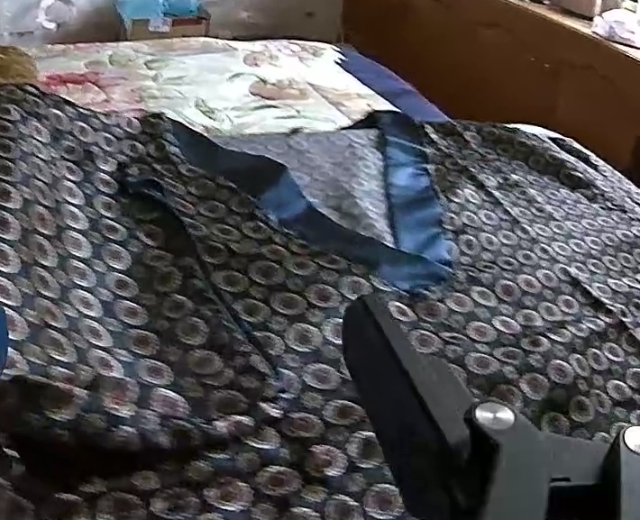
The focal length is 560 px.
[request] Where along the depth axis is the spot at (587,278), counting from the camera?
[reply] approx. 0.380 meters
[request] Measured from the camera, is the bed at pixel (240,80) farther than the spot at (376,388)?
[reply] yes
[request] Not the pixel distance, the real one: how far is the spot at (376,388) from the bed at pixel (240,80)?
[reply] approx. 1.298 meters
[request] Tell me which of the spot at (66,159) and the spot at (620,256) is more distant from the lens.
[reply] the spot at (620,256)
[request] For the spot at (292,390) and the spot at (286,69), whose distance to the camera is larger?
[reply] the spot at (286,69)
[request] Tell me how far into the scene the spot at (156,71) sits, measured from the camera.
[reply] approx. 1.267 meters
